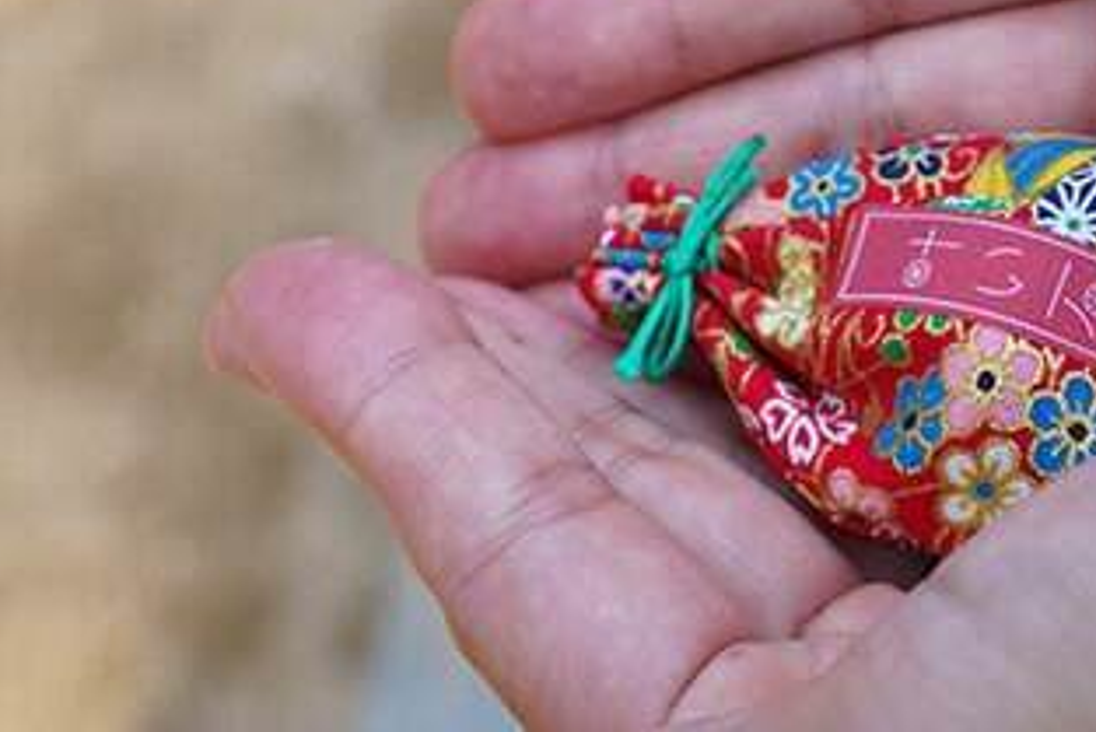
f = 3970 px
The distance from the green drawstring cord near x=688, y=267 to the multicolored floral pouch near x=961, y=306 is 29 mm.
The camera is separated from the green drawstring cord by 407 mm.
